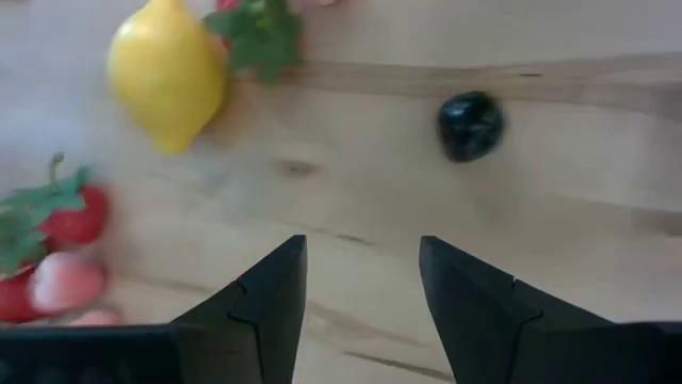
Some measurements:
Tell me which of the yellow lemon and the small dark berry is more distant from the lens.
the yellow lemon
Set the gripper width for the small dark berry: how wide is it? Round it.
2 cm
